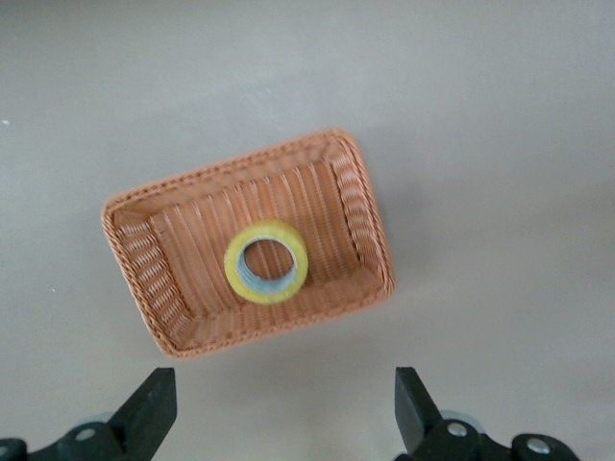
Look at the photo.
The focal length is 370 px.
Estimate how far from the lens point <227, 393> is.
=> 60.5 centimetres
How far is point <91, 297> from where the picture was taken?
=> 56.1 centimetres
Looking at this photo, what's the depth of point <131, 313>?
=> 56.9 centimetres
